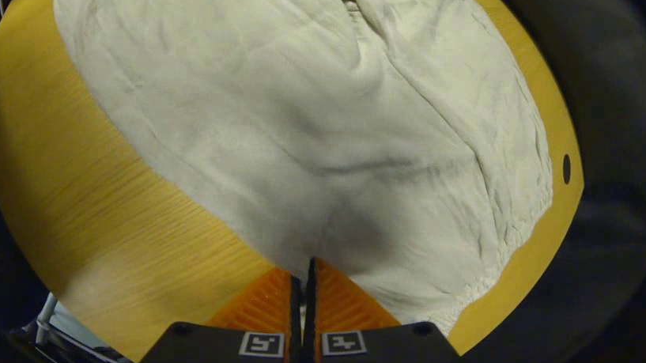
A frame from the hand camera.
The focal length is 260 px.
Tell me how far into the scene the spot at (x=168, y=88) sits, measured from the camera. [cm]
approx. 11.0 cm

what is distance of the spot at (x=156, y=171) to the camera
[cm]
approx. 11.8 cm

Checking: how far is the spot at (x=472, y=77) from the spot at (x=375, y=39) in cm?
approx. 10.0 cm

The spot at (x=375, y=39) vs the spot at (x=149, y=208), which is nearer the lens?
the spot at (x=149, y=208)

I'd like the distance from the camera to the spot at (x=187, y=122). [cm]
approx. 11.8 cm

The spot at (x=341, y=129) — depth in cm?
approx. 14.0 cm

